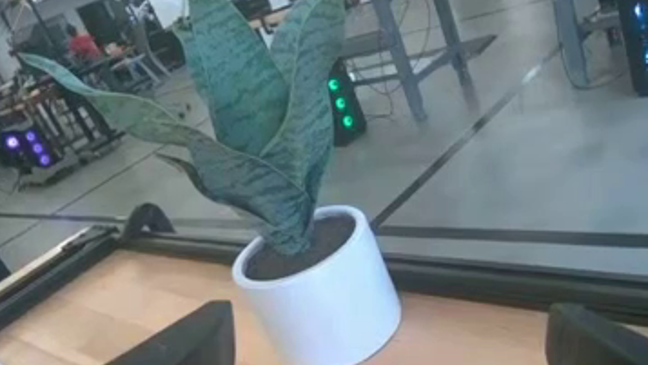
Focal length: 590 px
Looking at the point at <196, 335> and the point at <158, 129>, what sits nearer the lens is the point at <196, 335>.
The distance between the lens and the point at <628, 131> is 243 cm.
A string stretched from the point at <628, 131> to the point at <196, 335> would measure 269 cm.
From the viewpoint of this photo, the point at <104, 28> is 393 cm away.
